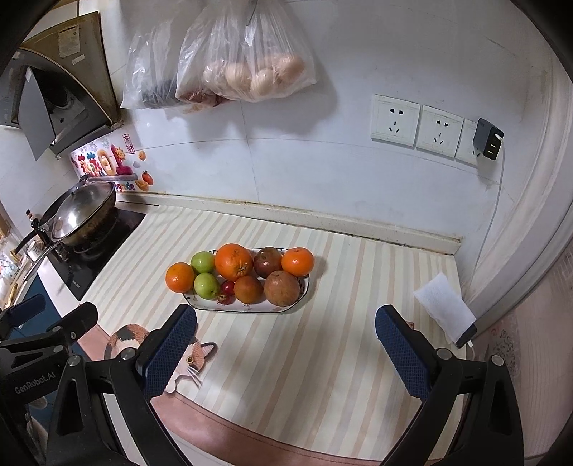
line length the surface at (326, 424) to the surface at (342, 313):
217 millimetres
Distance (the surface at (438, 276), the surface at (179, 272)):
559 millimetres
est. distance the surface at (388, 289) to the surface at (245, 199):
432 millimetres
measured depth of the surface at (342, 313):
410 millimetres
